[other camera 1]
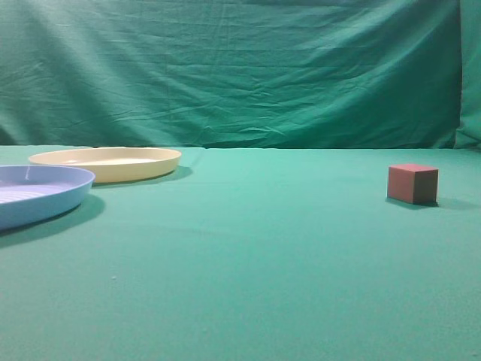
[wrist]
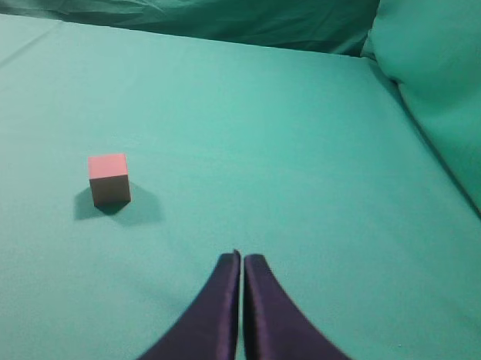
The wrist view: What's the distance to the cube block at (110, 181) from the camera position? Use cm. Approximately 31.1 cm.
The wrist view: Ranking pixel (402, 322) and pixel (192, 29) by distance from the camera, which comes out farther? Pixel (192, 29).
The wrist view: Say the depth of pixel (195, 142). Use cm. Approximately 41.0 cm.
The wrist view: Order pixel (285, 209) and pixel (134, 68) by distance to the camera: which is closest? Pixel (285, 209).
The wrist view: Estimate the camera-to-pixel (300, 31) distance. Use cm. Approximately 68.3 cm.
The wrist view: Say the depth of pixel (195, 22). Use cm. Approximately 68.6 cm.
